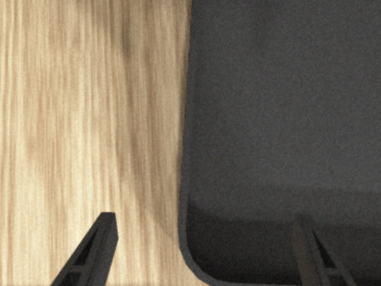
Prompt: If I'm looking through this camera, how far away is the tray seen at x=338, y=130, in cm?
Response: About 22.0cm.

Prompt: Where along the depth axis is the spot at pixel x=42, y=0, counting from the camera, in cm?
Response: About 22.7cm.

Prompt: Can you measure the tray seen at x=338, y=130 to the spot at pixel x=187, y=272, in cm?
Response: About 11.6cm.

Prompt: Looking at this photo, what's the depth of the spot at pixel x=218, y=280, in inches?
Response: About 7.2in.

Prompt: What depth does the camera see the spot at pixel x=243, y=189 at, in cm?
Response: About 21.3cm.

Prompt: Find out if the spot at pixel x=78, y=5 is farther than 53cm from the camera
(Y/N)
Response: N.

